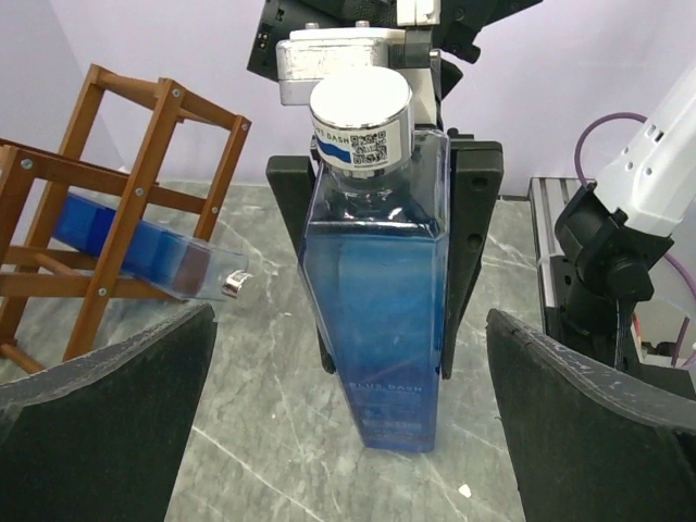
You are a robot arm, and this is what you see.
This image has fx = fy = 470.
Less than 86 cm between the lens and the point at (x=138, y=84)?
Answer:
Yes
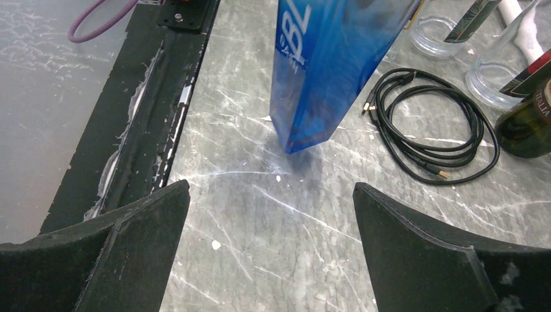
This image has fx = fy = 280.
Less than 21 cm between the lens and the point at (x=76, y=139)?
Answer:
No
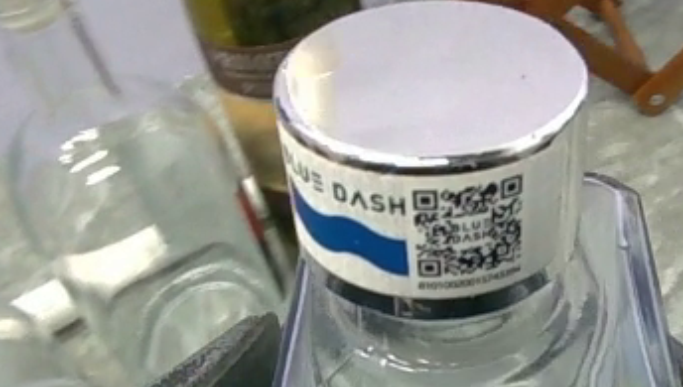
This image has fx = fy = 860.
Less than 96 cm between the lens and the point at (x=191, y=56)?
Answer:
Yes
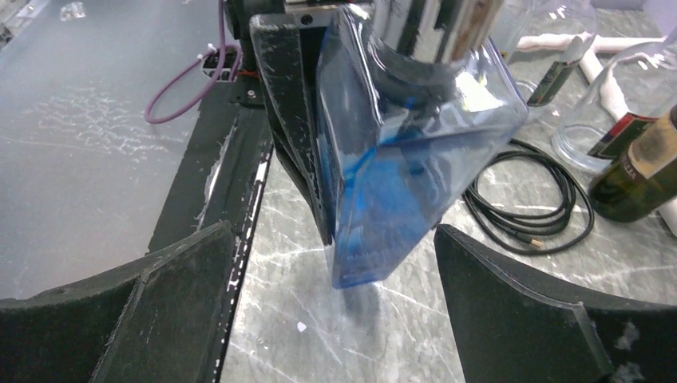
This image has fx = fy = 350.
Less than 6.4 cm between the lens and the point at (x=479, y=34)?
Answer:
No
